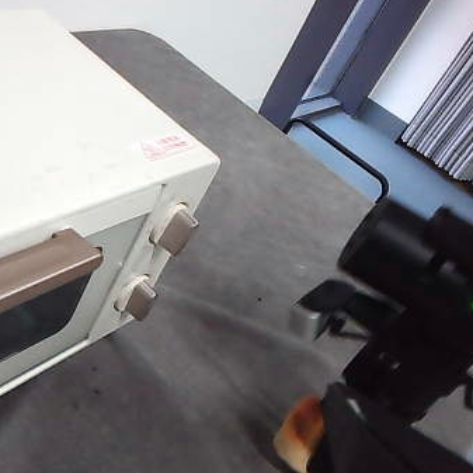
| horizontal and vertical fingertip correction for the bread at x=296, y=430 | right: 5 inches / down: 9 inches |
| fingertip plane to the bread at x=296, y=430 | 13 inches |
